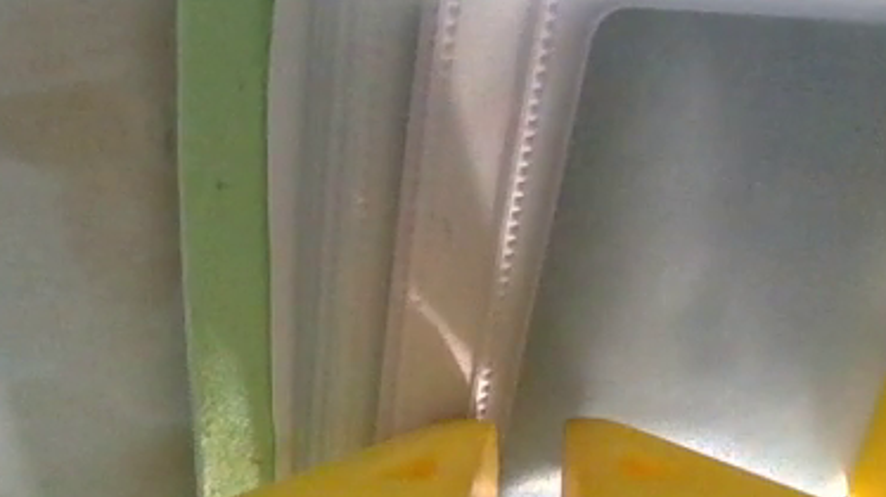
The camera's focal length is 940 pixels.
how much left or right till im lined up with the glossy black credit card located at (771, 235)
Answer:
Right 26 mm.
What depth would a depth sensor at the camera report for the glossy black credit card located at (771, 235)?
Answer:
About 100 mm.
